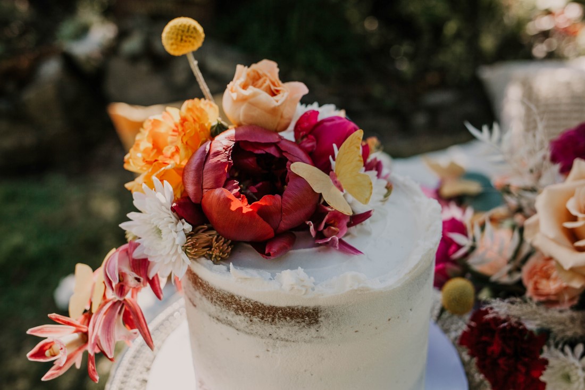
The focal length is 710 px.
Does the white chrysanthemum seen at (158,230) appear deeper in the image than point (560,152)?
No
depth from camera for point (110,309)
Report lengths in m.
About 0.488 m
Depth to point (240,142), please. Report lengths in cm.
About 46.8 cm
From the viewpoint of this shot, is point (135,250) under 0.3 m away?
No
